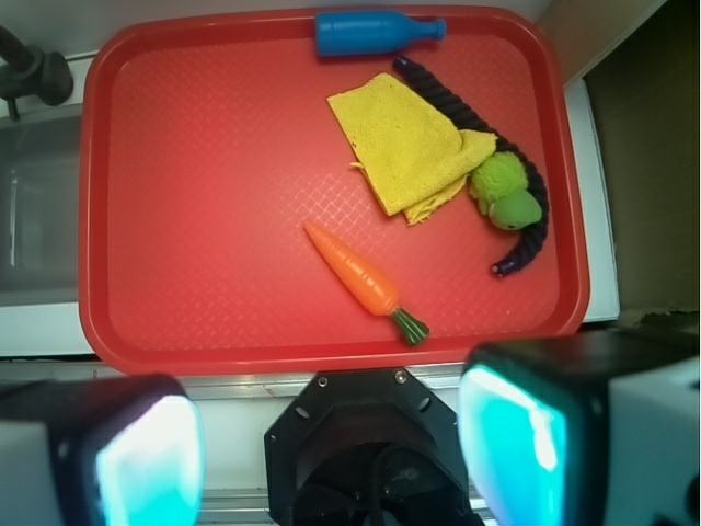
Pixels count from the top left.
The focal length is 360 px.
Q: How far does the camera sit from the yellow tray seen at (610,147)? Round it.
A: I can't see the yellow tray here.
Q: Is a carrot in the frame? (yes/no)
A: yes
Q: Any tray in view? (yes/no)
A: yes
